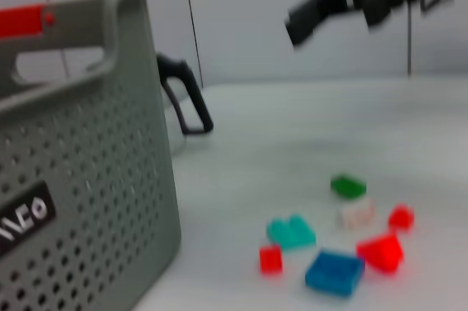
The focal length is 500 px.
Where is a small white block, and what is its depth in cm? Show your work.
Pixel: (355, 214)
Opposite edges: (353, 201), (363, 227)
Apparent size = sqrt((363 - 353)**2 + (227 - 201)**2) = 28 px
True size ~ 2.2 cm
Distance from the camera = focal length * true size / apparent size = 500 * 2.2 / 28 = 39.3 cm
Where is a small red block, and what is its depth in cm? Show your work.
Pixel: (269, 254)
Opposite edges: (269, 247), (272, 272)
Apparent size = sqrt((272 - 269)**2 + (272 - 247)**2) = 25 px
True size ~ 1.8 cm
Distance from the camera = focal length * true size / apparent size = 500 * 1.8 / 25 = 36.0 cm
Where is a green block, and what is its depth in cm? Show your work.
Pixel: (346, 187)
Opposite edges: (331, 182), (365, 193)
Apparent size = sqrt((365 - 331)**2 + (193 - 182)**2) = 36 px
True size ~ 3.2 cm
Distance from the camera = focal length * true size / apparent size = 500 * 3.2 / 36 = 44.4 cm
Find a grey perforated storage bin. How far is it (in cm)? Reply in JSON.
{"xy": [75, 146], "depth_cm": 27.6}
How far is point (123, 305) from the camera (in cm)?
32.6
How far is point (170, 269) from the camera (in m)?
0.384
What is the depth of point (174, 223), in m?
0.383
